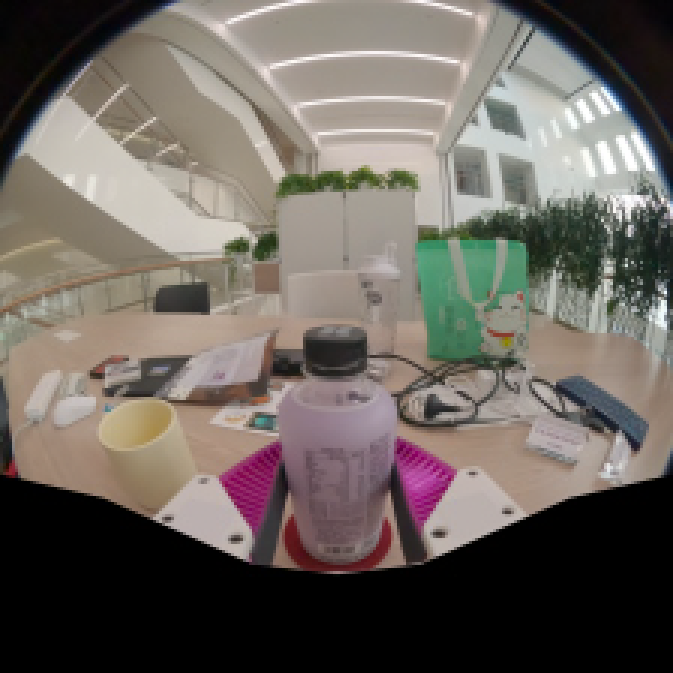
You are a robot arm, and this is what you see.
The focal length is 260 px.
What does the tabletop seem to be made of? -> Light wood or wood laminate
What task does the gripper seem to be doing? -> Grasping or placing a bottle
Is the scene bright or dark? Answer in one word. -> Bright
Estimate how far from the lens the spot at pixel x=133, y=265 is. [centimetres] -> Somewhere near 295.5 centimeters.
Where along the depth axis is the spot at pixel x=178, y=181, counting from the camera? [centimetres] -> The spot at pixel x=178, y=181 sits about 345.0 centimeters away.
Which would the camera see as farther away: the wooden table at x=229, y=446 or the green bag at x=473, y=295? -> the green bag
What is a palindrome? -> A palindrome is a word or phrase that reads the same forwards and backwards, such as "level".
